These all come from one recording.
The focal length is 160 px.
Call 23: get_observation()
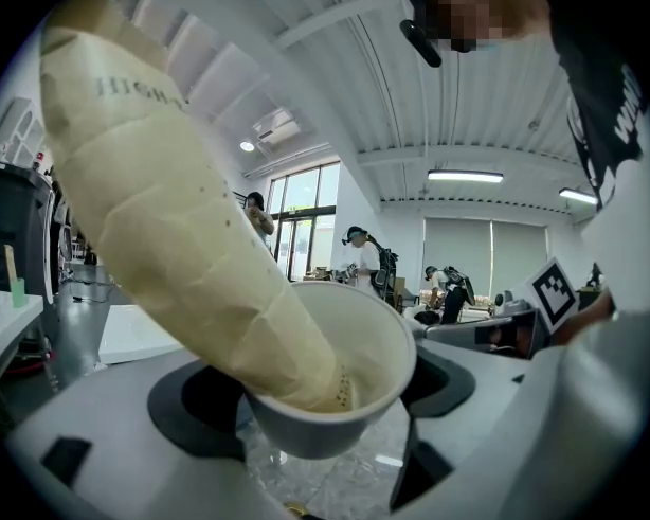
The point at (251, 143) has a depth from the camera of 4.84 meters.
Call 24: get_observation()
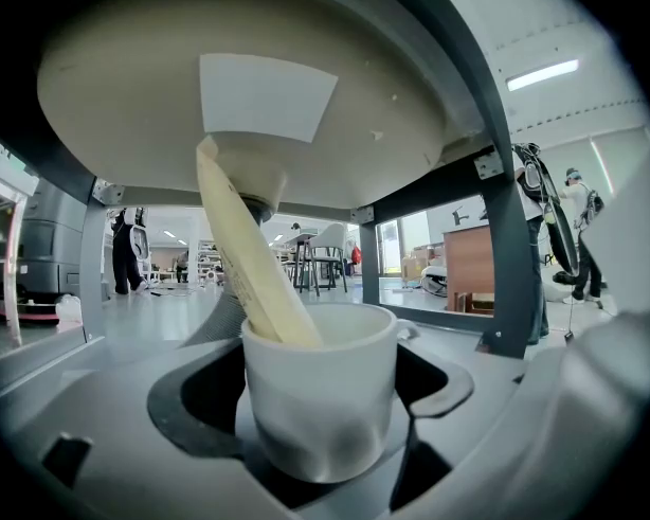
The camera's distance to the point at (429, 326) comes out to 0.28 meters.
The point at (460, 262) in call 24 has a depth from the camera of 0.74 meters.
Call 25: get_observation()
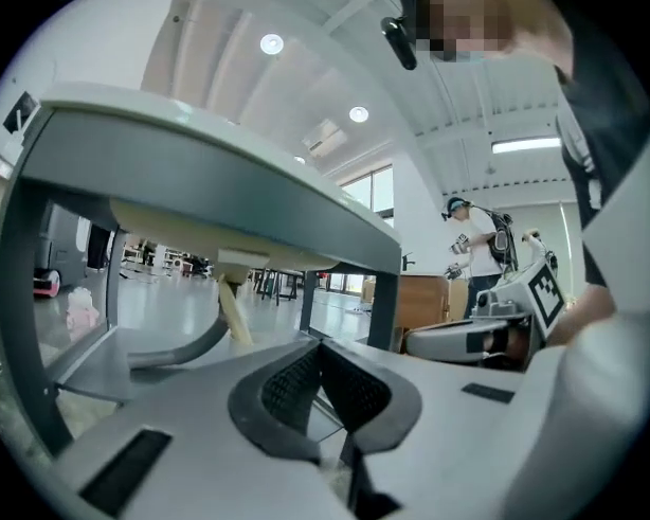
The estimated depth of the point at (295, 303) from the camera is 2.07 meters.
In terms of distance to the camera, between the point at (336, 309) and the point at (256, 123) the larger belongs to the point at (256, 123).
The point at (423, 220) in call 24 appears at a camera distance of 3.82 meters.
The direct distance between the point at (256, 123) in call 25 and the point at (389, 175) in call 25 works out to 5.17 meters.
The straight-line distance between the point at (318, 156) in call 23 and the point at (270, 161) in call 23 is 2.03 meters.
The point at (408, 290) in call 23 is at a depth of 3.58 meters.
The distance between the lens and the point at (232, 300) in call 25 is 0.24 meters.
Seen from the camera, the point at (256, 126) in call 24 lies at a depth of 0.09 meters.
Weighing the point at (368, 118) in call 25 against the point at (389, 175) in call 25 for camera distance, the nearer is the point at (368, 118) in call 25.
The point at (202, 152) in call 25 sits 0.11 meters from the camera.
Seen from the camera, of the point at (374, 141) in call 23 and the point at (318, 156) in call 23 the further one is the point at (318, 156) in call 23.
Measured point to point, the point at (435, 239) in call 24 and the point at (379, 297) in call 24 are 3.70 meters apart.
